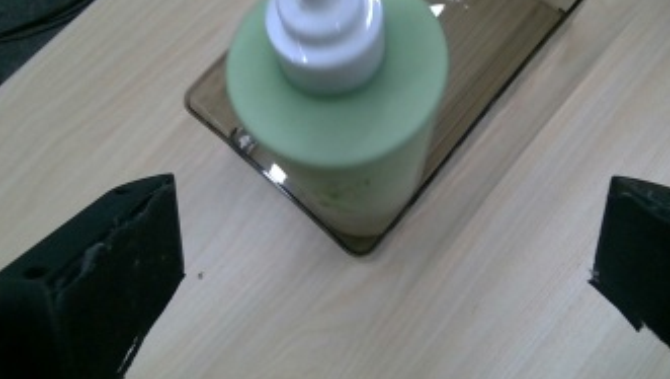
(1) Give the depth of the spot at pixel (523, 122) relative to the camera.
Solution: 32.6 centimeters
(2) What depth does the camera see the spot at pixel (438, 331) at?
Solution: 30.4 centimeters
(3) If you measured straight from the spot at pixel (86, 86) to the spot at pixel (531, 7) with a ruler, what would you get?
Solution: 38.2 centimeters
